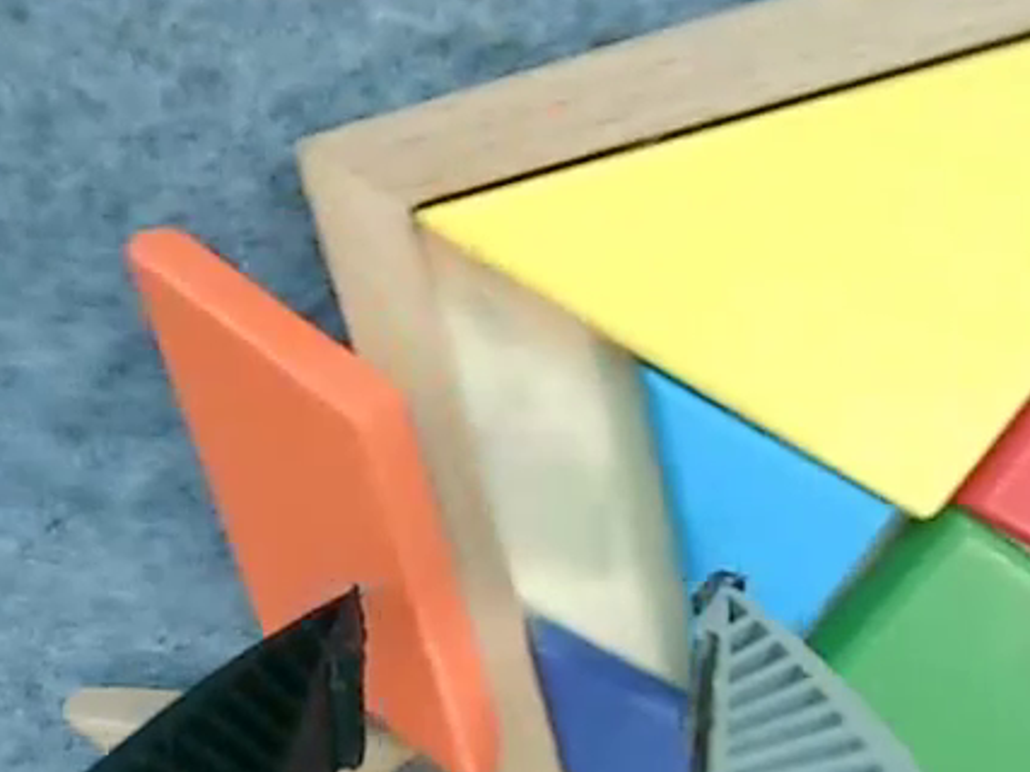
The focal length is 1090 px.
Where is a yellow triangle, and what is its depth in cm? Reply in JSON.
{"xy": [869, 261], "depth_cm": 11.6}
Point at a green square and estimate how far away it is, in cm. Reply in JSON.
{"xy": [987, 659], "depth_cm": 13.0}
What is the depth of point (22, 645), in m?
0.145
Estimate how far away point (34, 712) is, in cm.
14.8
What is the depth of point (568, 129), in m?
0.113
